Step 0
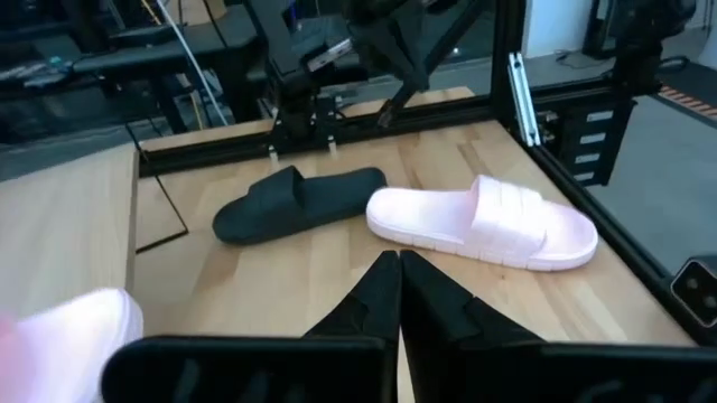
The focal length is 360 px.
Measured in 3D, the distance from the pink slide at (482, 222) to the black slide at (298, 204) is 220mm.
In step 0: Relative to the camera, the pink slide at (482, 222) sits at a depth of 371mm.
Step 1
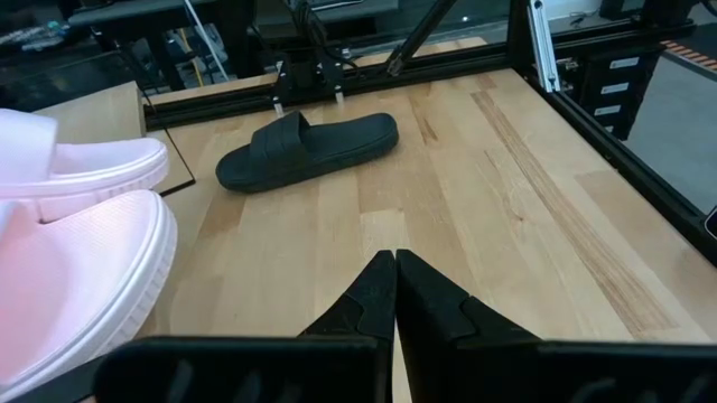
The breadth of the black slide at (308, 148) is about 89mm.
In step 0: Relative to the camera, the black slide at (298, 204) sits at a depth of 455mm.
